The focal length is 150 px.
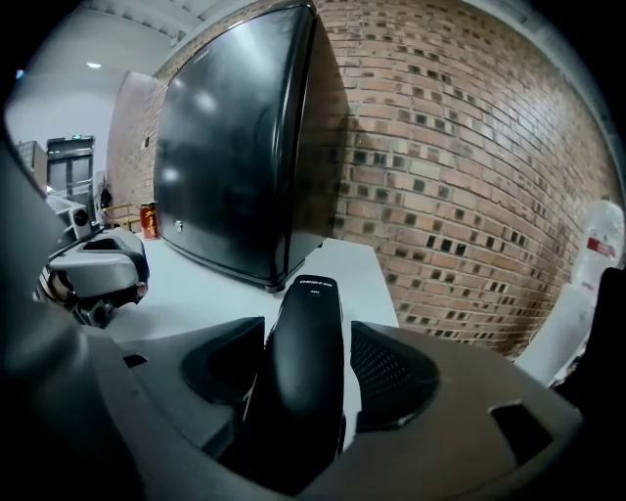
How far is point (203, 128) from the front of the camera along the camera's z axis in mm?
145

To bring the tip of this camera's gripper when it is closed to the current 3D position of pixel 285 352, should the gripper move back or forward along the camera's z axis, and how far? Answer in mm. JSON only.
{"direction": "back", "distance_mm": 28}

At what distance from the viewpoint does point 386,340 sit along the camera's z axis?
5.9 centimetres

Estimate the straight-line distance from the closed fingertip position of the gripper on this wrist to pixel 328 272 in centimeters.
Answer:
20.3

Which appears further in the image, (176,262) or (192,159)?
(176,262)

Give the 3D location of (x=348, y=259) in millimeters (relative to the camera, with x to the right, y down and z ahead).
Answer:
(103, 32, 382)

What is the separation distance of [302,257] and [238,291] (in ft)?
0.425

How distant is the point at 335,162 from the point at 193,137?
32.5cm

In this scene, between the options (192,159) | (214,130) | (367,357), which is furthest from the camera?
(192,159)

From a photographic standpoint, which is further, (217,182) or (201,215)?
(201,215)

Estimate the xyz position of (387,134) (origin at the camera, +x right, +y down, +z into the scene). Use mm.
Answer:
(259, -377, 385)

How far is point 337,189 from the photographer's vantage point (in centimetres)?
46.7

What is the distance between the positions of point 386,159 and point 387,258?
356 millimetres

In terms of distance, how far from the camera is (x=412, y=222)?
45.3 cm

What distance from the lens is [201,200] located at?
183 mm

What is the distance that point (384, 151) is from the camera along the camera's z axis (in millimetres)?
408

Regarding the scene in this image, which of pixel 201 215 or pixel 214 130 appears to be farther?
pixel 201 215

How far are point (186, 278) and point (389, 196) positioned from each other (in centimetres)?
59.4

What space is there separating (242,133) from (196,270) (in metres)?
0.250

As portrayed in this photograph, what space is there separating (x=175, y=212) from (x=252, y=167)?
0.661 feet

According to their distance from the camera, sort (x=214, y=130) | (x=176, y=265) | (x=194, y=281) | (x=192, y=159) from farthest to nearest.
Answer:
(x=176, y=265) > (x=194, y=281) > (x=192, y=159) > (x=214, y=130)

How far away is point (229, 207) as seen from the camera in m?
0.172

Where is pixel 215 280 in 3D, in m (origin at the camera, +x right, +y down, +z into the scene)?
(-0.163, 0.056, 0.227)

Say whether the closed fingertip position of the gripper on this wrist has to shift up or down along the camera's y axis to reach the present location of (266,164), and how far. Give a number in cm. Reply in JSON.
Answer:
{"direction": "up", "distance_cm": 14.1}

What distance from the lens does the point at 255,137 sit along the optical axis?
133mm

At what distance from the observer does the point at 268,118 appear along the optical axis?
0.122m

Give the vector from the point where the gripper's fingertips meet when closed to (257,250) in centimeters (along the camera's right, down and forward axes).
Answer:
(-5.9, -4.9, 7.4)
